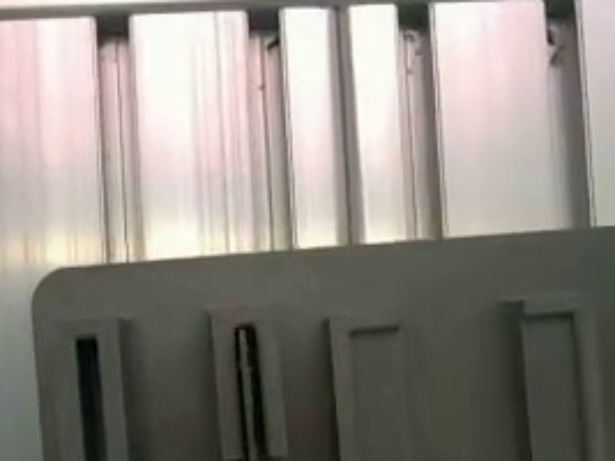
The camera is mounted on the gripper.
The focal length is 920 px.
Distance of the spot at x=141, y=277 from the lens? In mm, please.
The distance from the camera to the spot at x=141, y=277 is 227mm.

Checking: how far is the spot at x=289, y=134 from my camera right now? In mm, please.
Measured from the camera, the spot at x=289, y=134 is 245mm away.

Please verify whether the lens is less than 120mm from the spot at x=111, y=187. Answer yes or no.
No.

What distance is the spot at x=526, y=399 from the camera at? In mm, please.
The spot at x=526, y=399 is at a depth of 225mm.

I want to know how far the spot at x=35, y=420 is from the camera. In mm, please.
The spot at x=35, y=420 lies at roughly 226mm from the camera.

